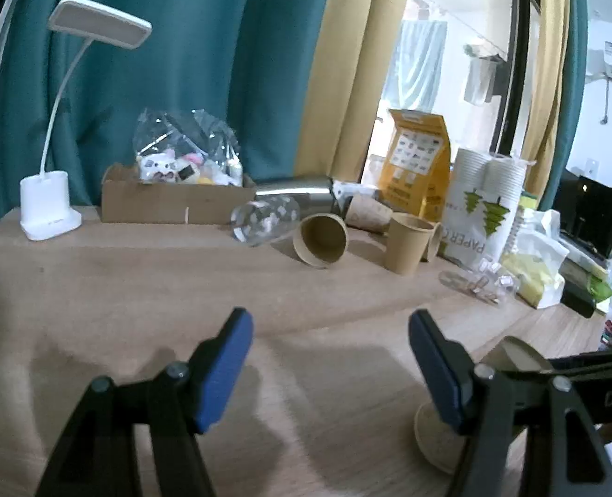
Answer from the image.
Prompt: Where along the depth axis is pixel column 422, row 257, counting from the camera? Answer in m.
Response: 0.478 meters

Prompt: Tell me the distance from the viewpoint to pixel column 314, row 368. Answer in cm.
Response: 22.0 centimeters

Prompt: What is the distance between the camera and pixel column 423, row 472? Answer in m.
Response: 0.134 meters

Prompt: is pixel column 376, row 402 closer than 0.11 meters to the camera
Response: No

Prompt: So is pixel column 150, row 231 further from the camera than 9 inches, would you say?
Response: Yes

